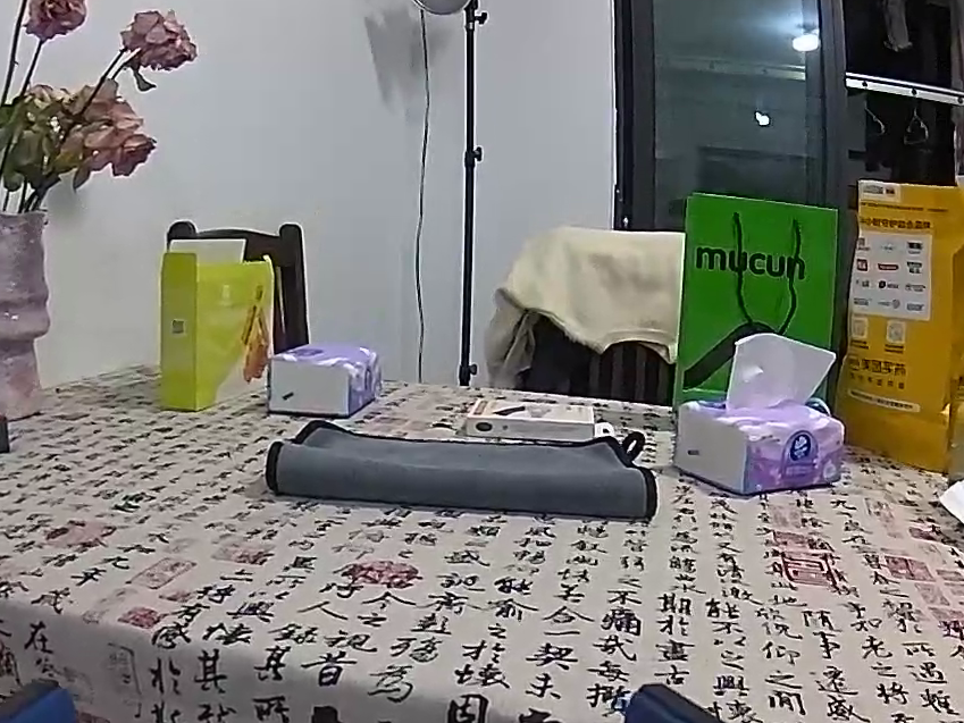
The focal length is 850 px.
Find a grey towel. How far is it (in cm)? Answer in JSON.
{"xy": [328, 463], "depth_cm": 63.9}
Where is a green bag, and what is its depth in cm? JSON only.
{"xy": [757, 258], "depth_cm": 82.6}
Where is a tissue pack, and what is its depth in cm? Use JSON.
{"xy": [323, 376], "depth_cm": 92.5}
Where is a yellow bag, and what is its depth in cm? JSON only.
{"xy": [928, 284], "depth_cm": 73.2}
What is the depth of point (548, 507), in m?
0.615
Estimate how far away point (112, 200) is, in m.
1.206
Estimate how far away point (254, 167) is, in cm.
157.6
